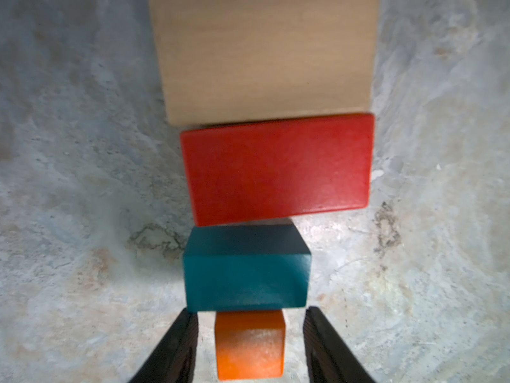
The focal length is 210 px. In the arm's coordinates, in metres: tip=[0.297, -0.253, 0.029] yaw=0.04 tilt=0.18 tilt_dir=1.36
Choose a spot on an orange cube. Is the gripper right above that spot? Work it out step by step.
Orange cube: pixel (250, 333)
Where the gripper would land: (249, 316)
Offset right in the picture ≈ 0.000 m
Offset up in the picture ≈ 0.002 m
Picture right, in the arm's axes = (cos(yaw), sin(yaw)) = (cos(0.04), sin(0.04)) = (0.999, 0.040)
Picture up, in the arm's axes = (-sin(yaw), cos(yaw)) = (-0.040, 0.999)
Move = offset right * picture right + offset up * picture up = 0.000 * (0.999, 0.040) + 0.002 * (-0.040, 0.999) = (0.000, 0.002) m
Goal = tip + move = (0.297, -0.253) + (0.000, 0.002) = (0.297, -0.251) m
Distance to move = sqrt(0.000^2 + 0.002^2) = 0.002 m
Lined up (within 0.02 m)? 0.002 < 0.02, so yes
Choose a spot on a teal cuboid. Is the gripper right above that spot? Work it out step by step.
Teal cuboid: pixel (245, 265)
Where the gripper would land: (249, 316)
Offset right in the picture ≈ -0.001 m
Offset up in the picture ≈ 0.028 m
Picture right, in the arm's axes = (cos(yaw), sin(yaw)) = (cos(0.04), sin(0.04)) = (0.999, 0.040)
Picture up, in the arm's axes = (-sin(yaw), cos(yaw)) = (-0.040, 0.999)
Move = offset right * picture right + offset up * picture up = -0.001 * (0.999, 0.040) + 0.028 * (-0.040, 0.999) = (-0.002, 0.028) m
Goal = tip + move = (0.297, -0.253) + (-0.002, 0.028) = (0.295, -0.225) m
Distance to move = sqrt((-0.002)^2 + 0.028^2) = 0.028 m
Lined up (within 0.02 m)? 0.028 >= 0.02, so no
